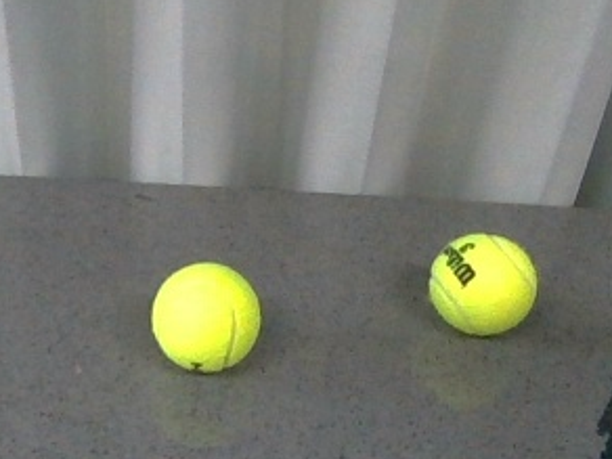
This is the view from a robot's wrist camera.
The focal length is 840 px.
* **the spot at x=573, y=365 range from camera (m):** 0.587
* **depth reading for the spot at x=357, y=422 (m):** 0.508
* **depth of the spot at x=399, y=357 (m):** 0.568
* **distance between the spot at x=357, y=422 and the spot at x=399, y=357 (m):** 0.074
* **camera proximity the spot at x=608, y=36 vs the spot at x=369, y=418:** spot at x=369, y=418
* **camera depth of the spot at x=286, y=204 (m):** 0.734
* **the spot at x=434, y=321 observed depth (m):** 0.608
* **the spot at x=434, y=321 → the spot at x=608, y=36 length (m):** 0.275
